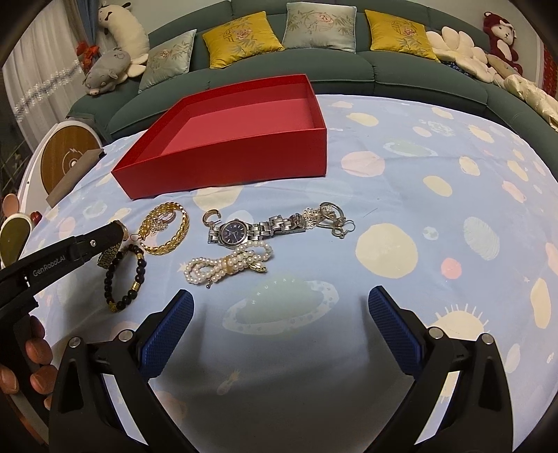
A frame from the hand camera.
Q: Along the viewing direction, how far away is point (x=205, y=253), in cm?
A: 16.5 cm
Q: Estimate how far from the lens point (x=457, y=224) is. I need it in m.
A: 0.141 m
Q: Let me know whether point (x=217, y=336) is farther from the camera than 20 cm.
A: no
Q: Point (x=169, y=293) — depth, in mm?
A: 145 mm
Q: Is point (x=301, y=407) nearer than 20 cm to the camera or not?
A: yes
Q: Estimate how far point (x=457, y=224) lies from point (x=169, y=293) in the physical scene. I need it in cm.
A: 24.8 cm
